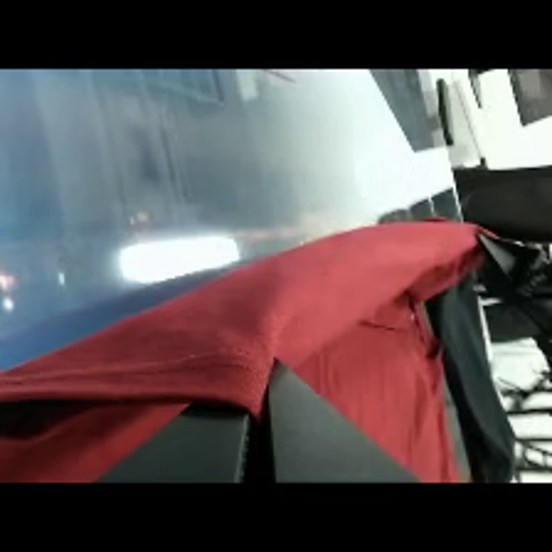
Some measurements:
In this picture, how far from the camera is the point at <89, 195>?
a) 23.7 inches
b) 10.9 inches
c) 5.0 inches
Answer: b)
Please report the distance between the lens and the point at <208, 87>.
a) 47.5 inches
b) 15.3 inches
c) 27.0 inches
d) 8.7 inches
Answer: b)
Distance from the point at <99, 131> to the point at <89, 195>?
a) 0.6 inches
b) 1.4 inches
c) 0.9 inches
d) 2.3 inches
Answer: b)
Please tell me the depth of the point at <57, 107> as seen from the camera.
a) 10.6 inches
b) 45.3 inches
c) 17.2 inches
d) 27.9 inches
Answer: a)
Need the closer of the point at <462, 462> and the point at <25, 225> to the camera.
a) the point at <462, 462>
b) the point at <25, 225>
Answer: b)
